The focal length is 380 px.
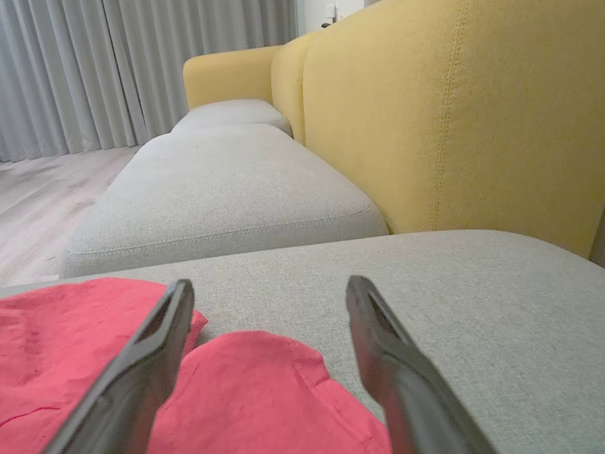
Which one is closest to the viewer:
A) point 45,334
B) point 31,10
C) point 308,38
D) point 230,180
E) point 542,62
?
point 45,334

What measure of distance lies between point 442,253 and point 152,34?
11.613 ft

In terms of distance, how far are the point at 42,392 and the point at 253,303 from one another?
0.165 meters

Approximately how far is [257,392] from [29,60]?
3971mm

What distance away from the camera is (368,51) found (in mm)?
772

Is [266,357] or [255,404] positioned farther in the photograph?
[266,357]

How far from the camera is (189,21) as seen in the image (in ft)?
10.612

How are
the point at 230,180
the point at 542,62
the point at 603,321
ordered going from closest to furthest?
the point at 603,321
the point at 542,62
the point at 230,180

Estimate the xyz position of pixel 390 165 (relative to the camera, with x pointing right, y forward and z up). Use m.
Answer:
(0.150, 0.688, 0.105)

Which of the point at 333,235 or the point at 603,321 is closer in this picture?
the point at 603,321

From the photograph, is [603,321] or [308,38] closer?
[603,321]

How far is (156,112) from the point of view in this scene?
3420mm

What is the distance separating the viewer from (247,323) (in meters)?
0.292

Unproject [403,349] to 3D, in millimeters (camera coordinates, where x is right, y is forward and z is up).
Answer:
(22, 84, -27)

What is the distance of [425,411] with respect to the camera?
2.70 inches

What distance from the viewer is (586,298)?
1.085 feet

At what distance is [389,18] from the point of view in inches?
27.53

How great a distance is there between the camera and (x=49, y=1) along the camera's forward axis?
2978mm

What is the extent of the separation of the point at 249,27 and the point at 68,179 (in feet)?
6.489

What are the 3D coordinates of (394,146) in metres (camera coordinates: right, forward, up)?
(0.152, 0.665, 0.132)

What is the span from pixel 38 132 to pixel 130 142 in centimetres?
81.2

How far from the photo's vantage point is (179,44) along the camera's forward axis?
327.3 centimetres

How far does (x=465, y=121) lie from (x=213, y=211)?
39.5cm
